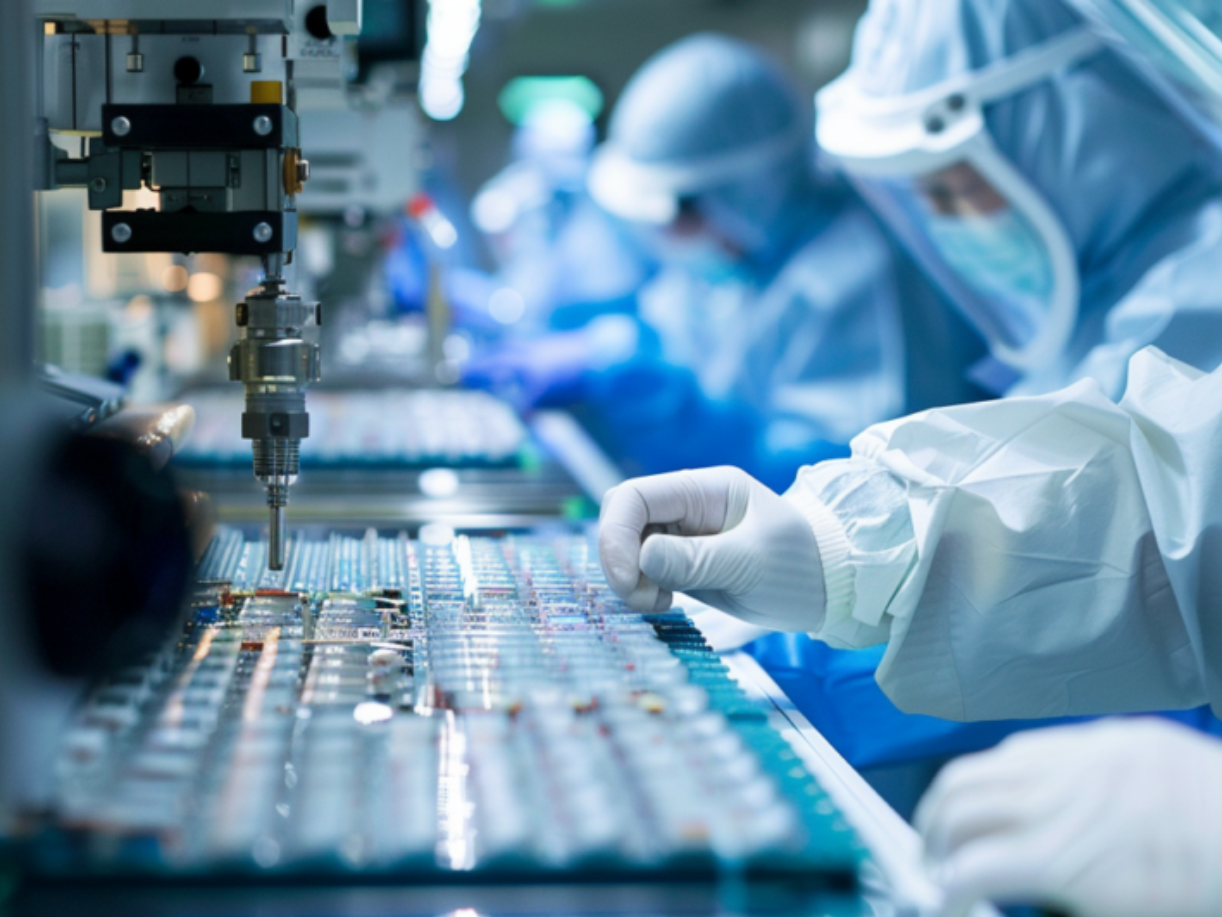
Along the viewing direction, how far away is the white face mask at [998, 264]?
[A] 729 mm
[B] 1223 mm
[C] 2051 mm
[B]
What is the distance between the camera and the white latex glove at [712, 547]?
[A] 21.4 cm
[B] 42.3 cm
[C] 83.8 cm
[C]
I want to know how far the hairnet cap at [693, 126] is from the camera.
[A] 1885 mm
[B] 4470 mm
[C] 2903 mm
[A]
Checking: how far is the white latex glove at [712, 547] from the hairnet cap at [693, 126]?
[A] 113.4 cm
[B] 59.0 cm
[A]
